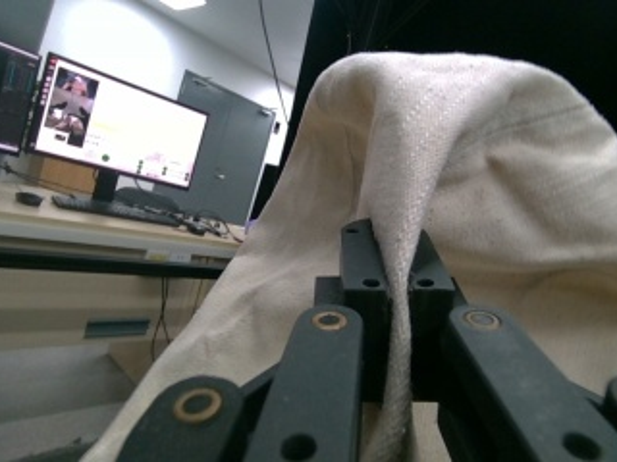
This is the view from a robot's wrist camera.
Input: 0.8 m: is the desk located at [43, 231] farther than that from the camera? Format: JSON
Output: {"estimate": true}
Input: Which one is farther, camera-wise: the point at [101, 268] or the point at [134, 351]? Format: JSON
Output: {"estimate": "point at [134, 351]"}
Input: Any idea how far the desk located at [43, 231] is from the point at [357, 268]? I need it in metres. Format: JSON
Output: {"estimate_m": 1.3}
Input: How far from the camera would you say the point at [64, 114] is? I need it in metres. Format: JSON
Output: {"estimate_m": 1.5}
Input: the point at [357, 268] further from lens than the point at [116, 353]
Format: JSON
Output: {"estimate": false}
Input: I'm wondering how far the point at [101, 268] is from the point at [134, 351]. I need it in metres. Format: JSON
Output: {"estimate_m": 0.9}
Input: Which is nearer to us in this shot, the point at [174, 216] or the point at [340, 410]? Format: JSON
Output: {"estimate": "point at [340, 410]"}
